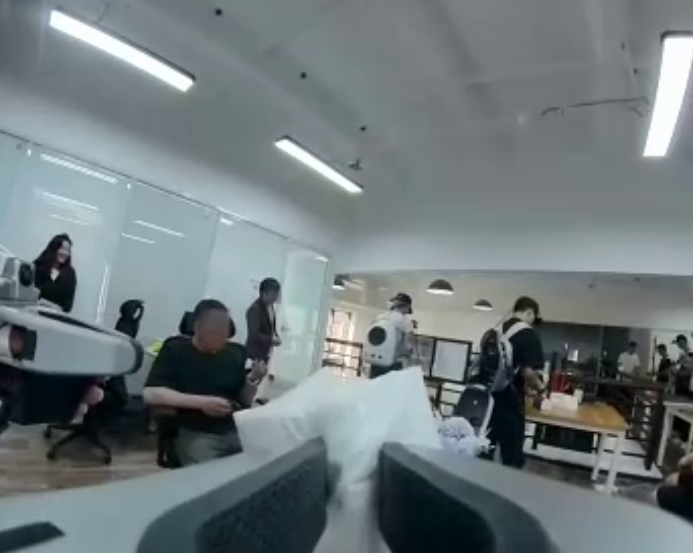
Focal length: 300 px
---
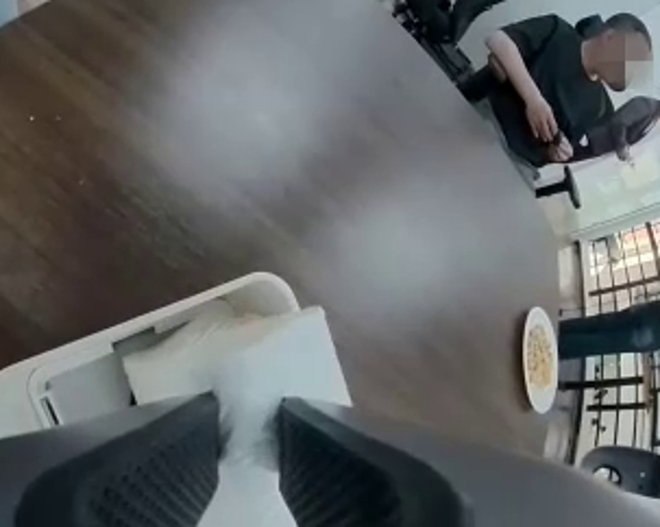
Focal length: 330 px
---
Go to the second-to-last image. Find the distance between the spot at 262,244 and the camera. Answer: ~14.0 feet
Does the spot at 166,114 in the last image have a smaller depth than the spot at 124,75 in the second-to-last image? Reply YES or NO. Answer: YES
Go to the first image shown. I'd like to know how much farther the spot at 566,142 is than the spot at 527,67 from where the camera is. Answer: ~2.4 feet
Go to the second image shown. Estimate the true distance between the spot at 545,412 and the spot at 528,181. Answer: ~3.7 feet
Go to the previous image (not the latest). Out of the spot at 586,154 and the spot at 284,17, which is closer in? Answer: the spot at 284,17
